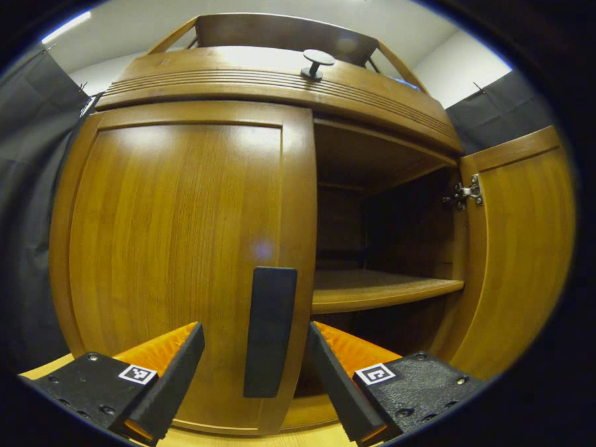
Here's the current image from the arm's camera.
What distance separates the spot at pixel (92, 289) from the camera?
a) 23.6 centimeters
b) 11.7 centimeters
b
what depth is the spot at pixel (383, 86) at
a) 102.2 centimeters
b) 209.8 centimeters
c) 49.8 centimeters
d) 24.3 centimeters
d
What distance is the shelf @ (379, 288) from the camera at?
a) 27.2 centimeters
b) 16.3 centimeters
a
